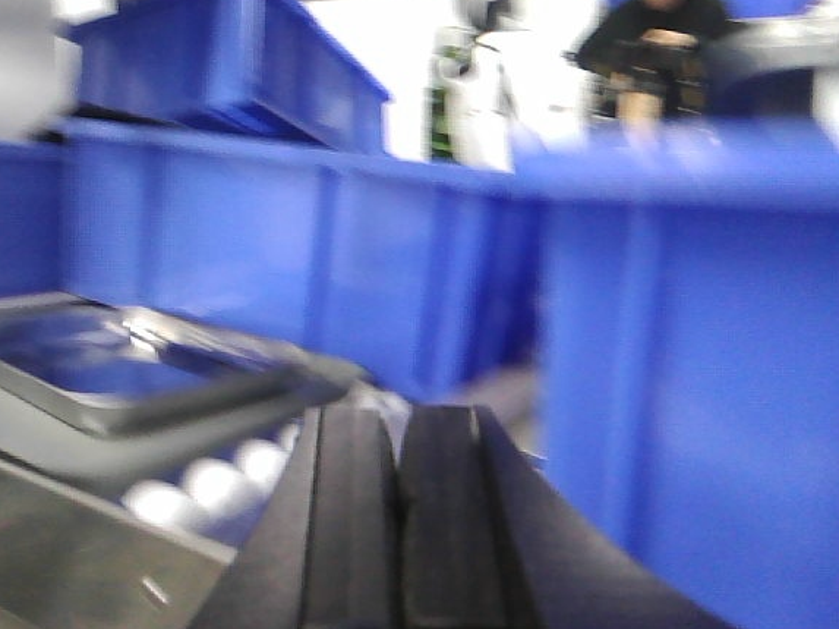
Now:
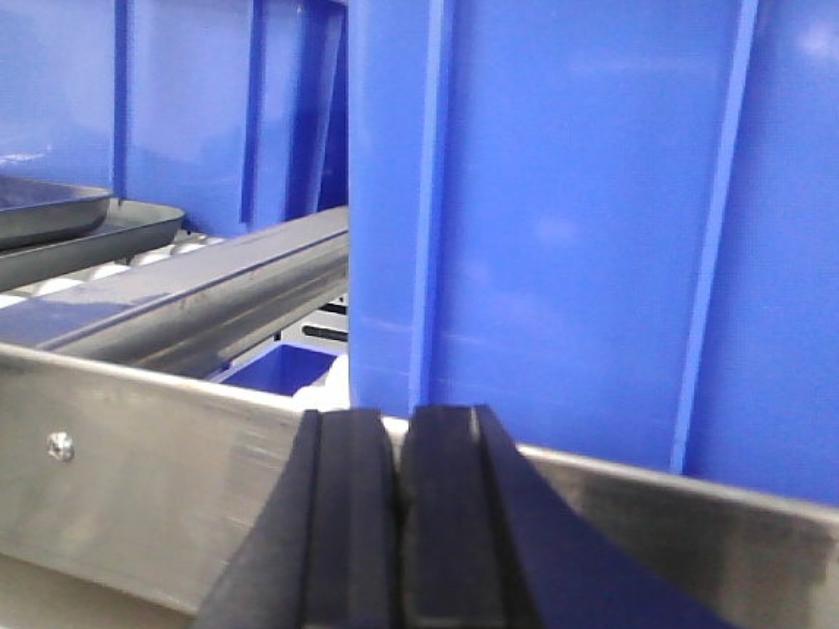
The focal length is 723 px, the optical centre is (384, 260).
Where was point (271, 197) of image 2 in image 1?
[448, 357]
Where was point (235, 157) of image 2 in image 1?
[415, 322]
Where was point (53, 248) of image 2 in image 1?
[256, 406]
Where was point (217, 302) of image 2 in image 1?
hidden
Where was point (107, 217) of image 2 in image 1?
[299, 369]
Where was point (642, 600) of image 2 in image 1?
on the gripper
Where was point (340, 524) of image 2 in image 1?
on the gripper
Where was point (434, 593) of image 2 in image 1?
on the gripper
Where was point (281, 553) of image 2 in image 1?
on the gripper
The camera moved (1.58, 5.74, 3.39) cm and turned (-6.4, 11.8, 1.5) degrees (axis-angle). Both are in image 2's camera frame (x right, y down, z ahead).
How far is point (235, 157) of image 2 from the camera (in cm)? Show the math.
In image 1: (415, 322)
Lens distortion: small
Without the rotation = (415, 322) rotated by (6.4, -11.8, -1.5) degrees = (266, 242)
Disparity in y = 242 - 157 = 85 px
Pixels from centre = 242 - 260 = -18 px
Depth = (focal length * move down - pixels from centre * move ahead) / disparity = (723 * 5.74 - (-18) * 3.39) / 85 = (4150.02 - (-61.02)) / 85 = 4211.04 / 85 = 49.5 cm
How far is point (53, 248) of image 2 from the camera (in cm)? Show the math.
In image 1: (256, 406)
Lens distortion: small
Without the rotation = (256, 406) rotated by (6.4, -11.8, -1.5) degrees = (101, 335)
Disparity in y = 335 - 248 = 87 px
Pixels from centre = 335 - 260 = 75 px
Depth = (focal length * move down - pixels from centre * move ahead) / disparity = (723 * 5.74 - 75 * 3.39) / 87 = (4150.02 - 254.25) / 87 = 3895.77 / 87 = 44.8 cm
